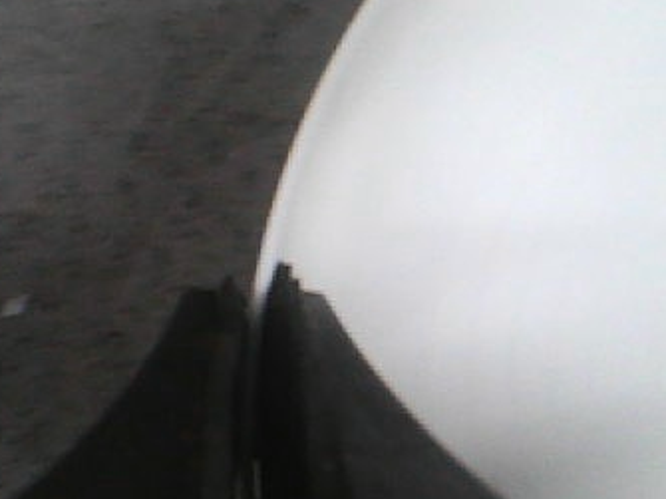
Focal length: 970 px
Prompt: How much farther away does point (x=394, y=144) sit than point (x=360, y=426), in centimetres?
Response: 7.4

Prompt: How much farther away does point (x=633, y=376) sit than point (x=231, y=327), in centimetres?
Response: 7.4

Prompt: How much farther away does point (x=26, y=410) sit than point (x=509, y=408), in centimetres?
Response: 2.9

Prompt: Point (x=394, y=144) from point (x=231, y=327), distance, in centimetres?
Response: 6.2

Prompt: Estimate how far from the lens point (x=511, y=273) is. Answer in centimetres.
Response: 17.5

